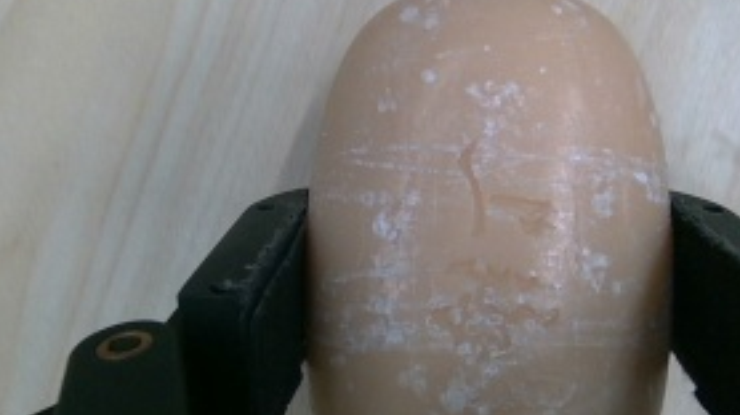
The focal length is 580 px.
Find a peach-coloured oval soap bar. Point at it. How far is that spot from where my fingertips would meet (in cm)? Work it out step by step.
Where the fingertips would meet: at (480, 232), depth ~ 11.4 cm
Peach-coloured oval soap bar: at (491, 198), depth ~ 7.5 cm
Ahead = object depth - fingertip depth = 7.5 - 11.4 = -3.9 cm
Right of the fingertips ~ -0.2 cm
Down from the fingertips ~ -0.7 cm
Distance = sqrt(ahead**2 + right**2 + down**2) = sqrt((-3.9)**2 + (-0.2)**2 + (-0.7)**2) = 4.0 cm
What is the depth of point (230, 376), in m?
0.067
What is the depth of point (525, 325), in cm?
7.3
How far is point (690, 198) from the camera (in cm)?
9.9
